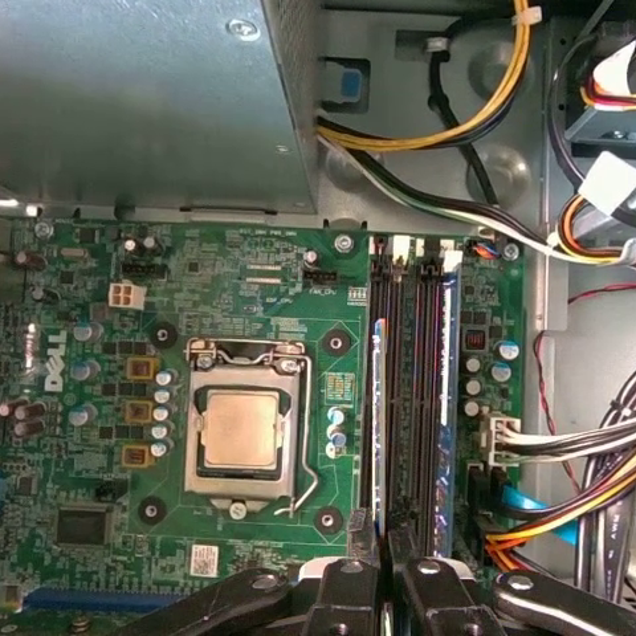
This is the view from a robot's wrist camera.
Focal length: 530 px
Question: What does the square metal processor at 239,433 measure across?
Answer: 0.032 meters.

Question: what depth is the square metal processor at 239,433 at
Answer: 0.220 meters.

